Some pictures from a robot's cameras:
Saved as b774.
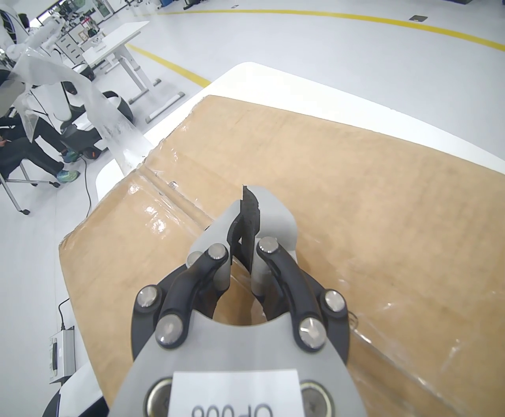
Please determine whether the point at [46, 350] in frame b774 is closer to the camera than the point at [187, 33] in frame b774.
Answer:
yes
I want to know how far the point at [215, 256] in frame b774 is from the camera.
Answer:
About 8 cm.
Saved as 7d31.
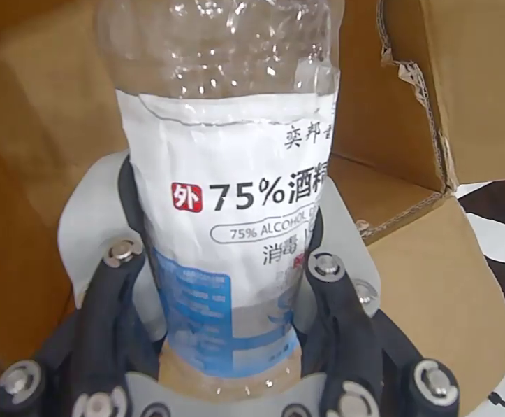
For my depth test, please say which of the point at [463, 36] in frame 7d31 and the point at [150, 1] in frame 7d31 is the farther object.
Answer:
The point at [463, 36] in frame 7d31 is further away.
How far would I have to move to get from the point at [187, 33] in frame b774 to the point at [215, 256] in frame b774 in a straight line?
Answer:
Looks like 395 cm.
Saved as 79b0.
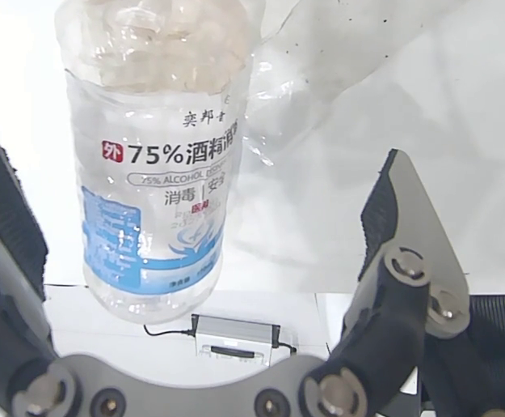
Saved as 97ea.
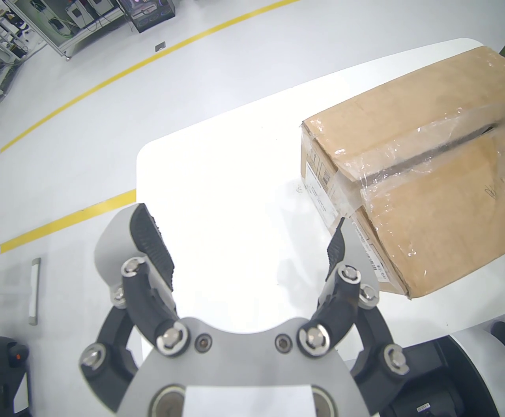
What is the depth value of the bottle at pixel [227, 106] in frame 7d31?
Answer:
Its depth is about 7 cm.
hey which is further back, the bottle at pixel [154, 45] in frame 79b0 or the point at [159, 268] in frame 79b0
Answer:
The point at [159, 268] in frame 79b0 is the farther one.
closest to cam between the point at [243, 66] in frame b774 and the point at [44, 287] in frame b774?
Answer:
The point at [243, 66] in frame b774, it seems.
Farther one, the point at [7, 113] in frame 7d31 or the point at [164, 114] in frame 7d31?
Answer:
The point at [7, 113] in frame 7d31 is further away.
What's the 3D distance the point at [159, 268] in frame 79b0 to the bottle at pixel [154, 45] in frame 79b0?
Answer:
Best guess: 8 cm.
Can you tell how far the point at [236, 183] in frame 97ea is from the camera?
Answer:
About 44 cm from the camera.
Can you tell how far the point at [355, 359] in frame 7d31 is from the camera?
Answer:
Approximately 7 cm.
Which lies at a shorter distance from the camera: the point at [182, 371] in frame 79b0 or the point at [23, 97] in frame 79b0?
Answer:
The point at [23, 97] in frame 79b0 is closer.
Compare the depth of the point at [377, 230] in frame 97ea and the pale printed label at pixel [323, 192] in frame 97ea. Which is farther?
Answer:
The pale printed label at pixel [323, 192] in frame 97ea is the farther one.
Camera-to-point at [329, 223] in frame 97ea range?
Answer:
33 cm.
